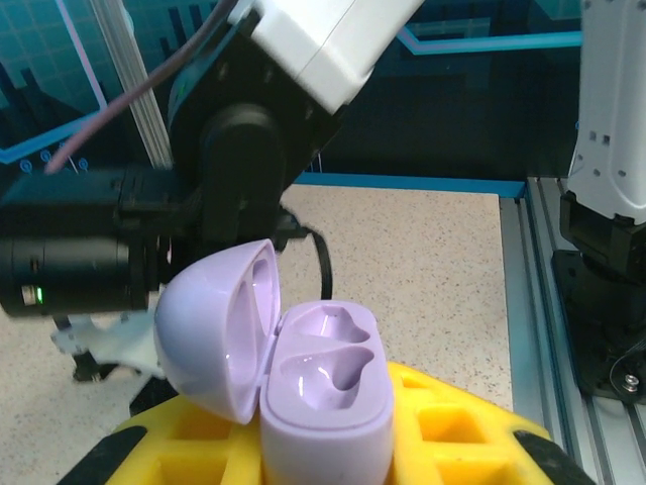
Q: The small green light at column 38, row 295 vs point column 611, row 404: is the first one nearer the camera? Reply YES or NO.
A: YES
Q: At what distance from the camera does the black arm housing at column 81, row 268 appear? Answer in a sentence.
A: The camera is 172 mm from the black arm housing at column 81, row 268.
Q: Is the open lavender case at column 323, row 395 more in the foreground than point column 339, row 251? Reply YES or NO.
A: YES
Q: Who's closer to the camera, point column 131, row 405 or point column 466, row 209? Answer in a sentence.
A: Point column 131, row 405 is nearer the lens.
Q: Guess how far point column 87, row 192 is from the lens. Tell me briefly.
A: 173 mm or so.
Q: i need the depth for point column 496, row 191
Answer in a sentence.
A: The camera is 648 mm from point column 496, row 191.
